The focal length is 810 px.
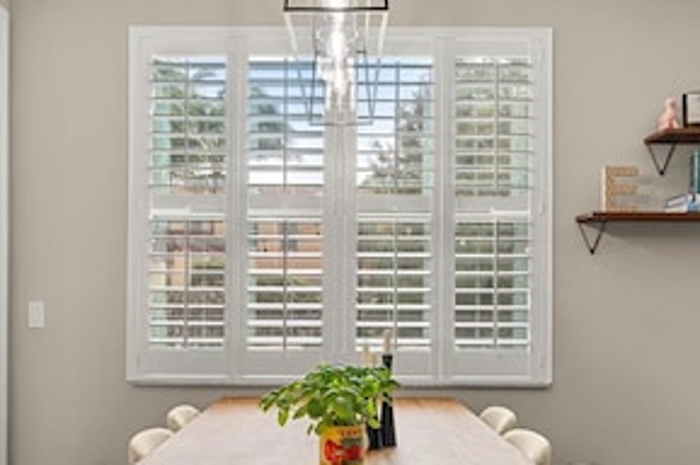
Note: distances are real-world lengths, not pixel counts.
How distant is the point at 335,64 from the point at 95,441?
2.09 metres

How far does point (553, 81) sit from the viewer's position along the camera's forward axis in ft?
12.0

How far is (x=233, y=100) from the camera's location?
3639 millimetres

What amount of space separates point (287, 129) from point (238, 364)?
3.48ft

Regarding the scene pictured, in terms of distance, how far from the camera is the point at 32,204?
11.7 ft

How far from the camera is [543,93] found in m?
3.66

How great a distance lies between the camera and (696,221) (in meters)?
3.53

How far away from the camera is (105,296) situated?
140 inches

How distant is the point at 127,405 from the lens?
3518 mm

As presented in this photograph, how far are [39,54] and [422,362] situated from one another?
2.17m

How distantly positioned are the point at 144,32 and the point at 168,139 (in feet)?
1.58

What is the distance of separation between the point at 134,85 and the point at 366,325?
1479mm

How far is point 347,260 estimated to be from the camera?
141 inches

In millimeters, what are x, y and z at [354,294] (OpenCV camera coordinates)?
(20, 280, 3568)

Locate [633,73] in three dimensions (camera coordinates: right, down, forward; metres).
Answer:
(1.26, -0.70, 3.69)

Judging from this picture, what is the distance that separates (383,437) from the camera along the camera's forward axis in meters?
2.28

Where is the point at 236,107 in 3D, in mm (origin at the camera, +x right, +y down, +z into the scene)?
(-507, -544, 3636)

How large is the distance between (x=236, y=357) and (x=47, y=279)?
903mm
